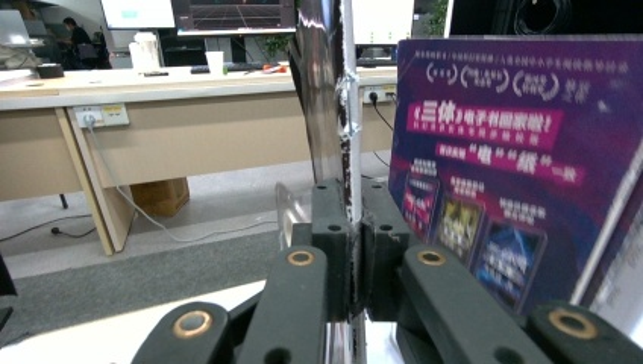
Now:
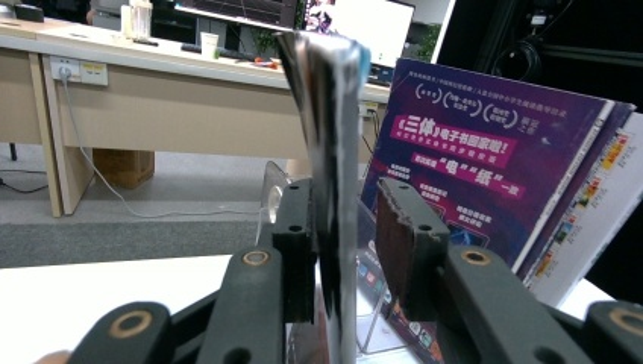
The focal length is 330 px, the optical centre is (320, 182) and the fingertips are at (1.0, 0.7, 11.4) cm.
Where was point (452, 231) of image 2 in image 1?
[498, 230]
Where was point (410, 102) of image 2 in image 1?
[422, 87]
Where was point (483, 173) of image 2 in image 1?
[525, 159]
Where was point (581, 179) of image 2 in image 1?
out of view
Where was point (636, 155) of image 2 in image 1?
out of view
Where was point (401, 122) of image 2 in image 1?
[416, 111]
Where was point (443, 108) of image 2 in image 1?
[462, 88]
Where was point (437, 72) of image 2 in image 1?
[447, 46]
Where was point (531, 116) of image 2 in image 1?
[577, 78]
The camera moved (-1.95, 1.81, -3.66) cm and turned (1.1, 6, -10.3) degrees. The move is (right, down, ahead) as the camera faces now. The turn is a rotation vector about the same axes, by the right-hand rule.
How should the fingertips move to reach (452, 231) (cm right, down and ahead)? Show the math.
Same point in image 1: (498, 230)
Lens distortion: small
Corrected for the turn = (498, 230) rotated by (-1.1, -6, 10.3) degrees = (445, 261)
Shift in y = 261 − 231 = 30 px
Pixels from centre = 261 − 182 = 79 px
Depth = (focal length × move down − pixels from centre × move ahead) ÷ shift = (330 × 1.81 − 79 × (-3.66)) ÷ 30 = (597.3 − (-289.14)) ÷ 30 = 886.44 ÷ 30 = 29.5 cm
Right of the camera = (x − centre x) × depth ÷ focal length = (452 − 320) × 29.5 ÷ 330 = 11.8 cm
Down from the camera = (y − centre y) × depth ÷ focal length = (231 − 182) × 29.5 ÷ 330 = 4.4 cm
From the fingertips = (right, down, depth) − fingertips = (11.8, 4.4, 29.5) − (1.0, 0.7, 11.4) = (10.8, 3.7, 18.1) cm
If I closed now, would that point be between the fingertips? no
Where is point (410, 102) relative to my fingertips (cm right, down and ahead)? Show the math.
Same point in image 1: (422, 87)
Lens distortion: small
Corrected for the turn = (422, 87) rotated by (-1.1, -6, 10.3) degrees = (399, 112)
Shift in x = 399 − 410 = -11 px
Pixels from centre = 399 − 320 = 79 px
Depth = (focal length × move right − pixels from centre × move ahead) ÷ shift = (330 × (-1.95) − 79 × (-3.66)) ÷ (-11) = (-643.5 − (-289.14)) ÷ (-11) = -354.36 ÷ (-11) = 32.2 cm
Right of the camera = (x − centre x) × depth ÷ focal length = (410 − 320) × 32.2 ÷ 330 = 8.8 cm
Down from the camera = (y − centre y) × depth ÷ focal length = (102 − 182) × 32.2 ÷ 330 = -7.8 cm
From the fingertips = (right, down, depth) − fingertips = (8.8, -7.8, 32.2) − (1.0, 0.7, 11.4) = (7.8, -8.5, 20.8) cm
If I closed now, would that point be between the fingertips? no
